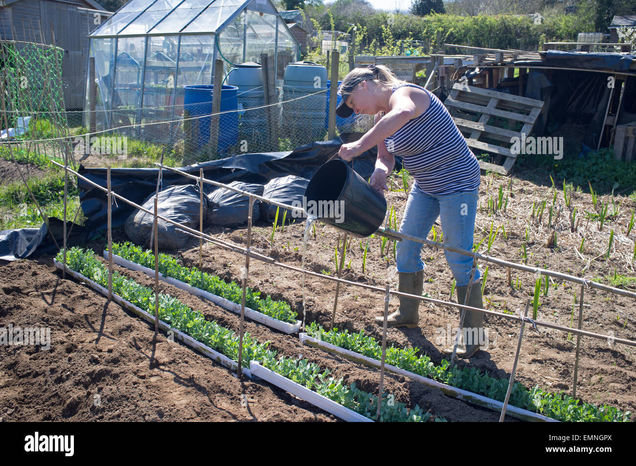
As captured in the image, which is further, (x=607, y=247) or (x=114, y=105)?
(x=114, y=105)

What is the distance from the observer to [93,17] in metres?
12.1

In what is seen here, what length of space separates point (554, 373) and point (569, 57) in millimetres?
5959

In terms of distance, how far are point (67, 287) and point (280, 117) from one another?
15.7 ft

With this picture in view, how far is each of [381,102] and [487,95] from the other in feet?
19.7

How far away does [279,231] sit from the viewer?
5043 mm

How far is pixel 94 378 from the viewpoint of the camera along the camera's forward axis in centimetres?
262

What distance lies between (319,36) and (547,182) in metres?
15.5

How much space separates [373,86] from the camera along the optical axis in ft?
8.11

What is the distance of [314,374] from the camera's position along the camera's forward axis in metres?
2.63

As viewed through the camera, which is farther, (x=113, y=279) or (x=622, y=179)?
(x=622, y=179)

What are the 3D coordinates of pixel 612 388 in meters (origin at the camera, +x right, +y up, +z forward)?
(1.67, -0.88, 2.71)

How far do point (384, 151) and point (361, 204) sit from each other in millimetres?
565

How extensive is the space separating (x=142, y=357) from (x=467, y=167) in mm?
2188

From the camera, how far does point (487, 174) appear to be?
6.95m

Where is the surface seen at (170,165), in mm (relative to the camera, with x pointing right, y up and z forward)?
(-2088, 959, 6789)

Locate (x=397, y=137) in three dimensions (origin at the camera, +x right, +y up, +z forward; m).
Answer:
(0.43, 0.52, 2.58)

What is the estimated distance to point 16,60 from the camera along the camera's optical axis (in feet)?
23.1

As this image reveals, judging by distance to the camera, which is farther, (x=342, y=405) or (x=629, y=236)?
(x=629, y=236)

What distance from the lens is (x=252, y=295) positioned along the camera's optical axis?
3580 millimetres

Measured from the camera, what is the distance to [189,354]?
116 inches
